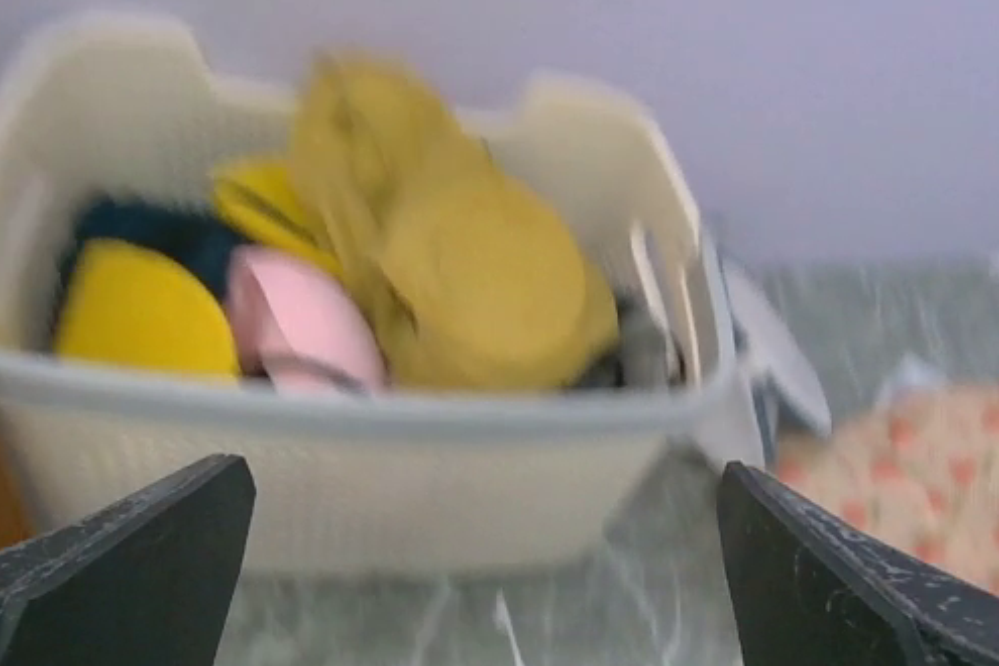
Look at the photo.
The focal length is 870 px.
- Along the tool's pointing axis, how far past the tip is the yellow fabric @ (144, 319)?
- 21.6 centimeters along the approach axis.
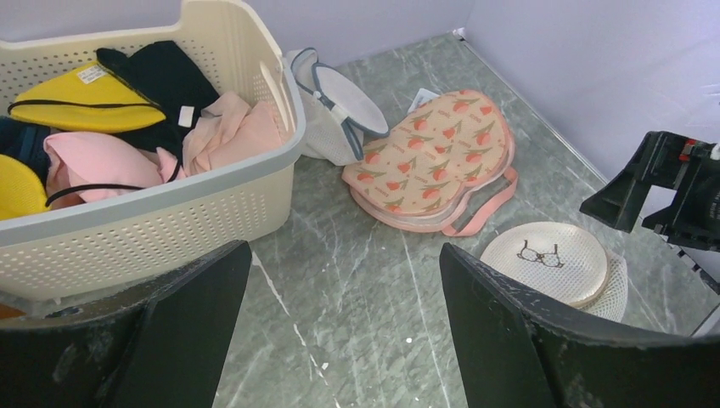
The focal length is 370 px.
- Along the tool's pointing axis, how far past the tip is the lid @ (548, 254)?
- 17.8 centimeters along the approach axis.
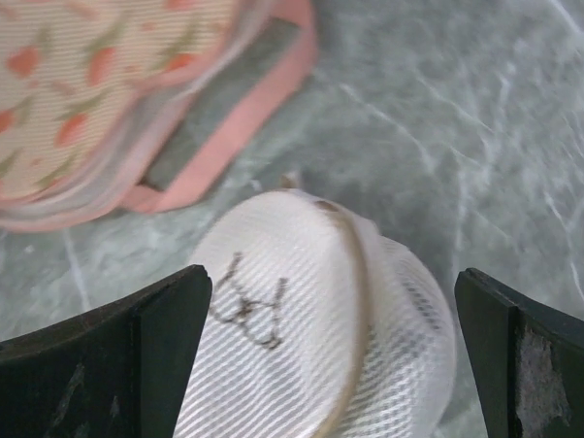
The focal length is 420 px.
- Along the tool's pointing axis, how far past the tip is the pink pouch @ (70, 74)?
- 17.8 centimeters along the approach axis.
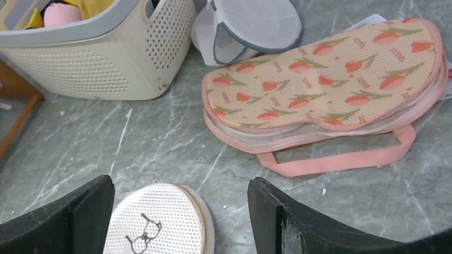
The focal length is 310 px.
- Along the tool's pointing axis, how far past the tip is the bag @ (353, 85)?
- 25.9 centimeters along the approach axis.
